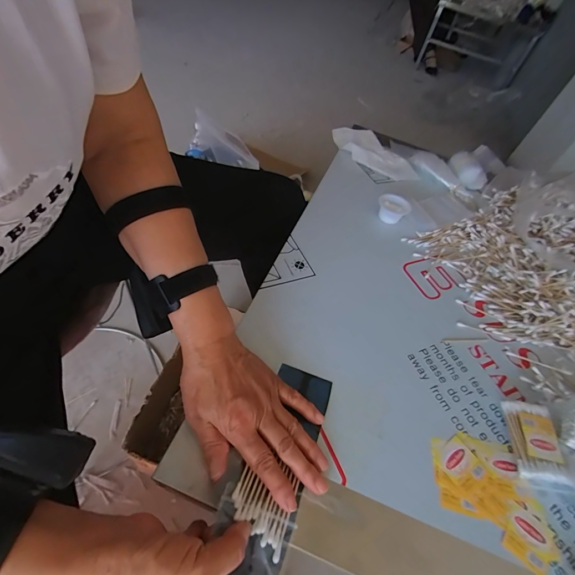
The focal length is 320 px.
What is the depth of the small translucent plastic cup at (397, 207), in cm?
55.1
